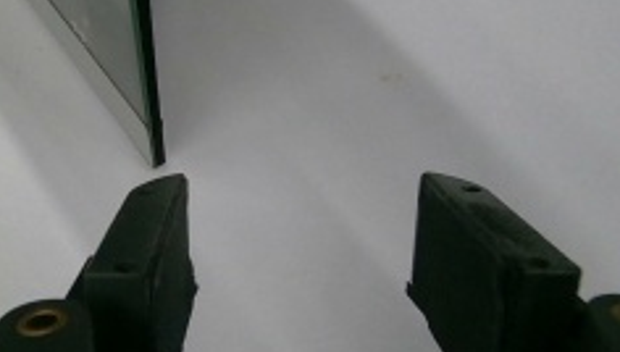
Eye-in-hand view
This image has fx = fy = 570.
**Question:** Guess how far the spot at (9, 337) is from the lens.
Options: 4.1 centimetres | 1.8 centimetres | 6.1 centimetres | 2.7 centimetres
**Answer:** 6.1 centimetres

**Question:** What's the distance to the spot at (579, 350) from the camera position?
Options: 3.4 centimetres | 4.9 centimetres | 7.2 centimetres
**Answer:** 7.2 centimetres

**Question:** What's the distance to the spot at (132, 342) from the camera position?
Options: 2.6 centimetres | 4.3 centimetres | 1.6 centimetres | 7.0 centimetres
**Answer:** 7.0 centimetres

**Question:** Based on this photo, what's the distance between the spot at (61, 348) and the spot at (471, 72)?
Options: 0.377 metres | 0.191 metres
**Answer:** 0.191 metres

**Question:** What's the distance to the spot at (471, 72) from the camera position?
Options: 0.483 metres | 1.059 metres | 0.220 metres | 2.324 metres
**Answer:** 0.220 metres

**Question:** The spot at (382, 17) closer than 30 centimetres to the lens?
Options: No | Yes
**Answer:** Yes

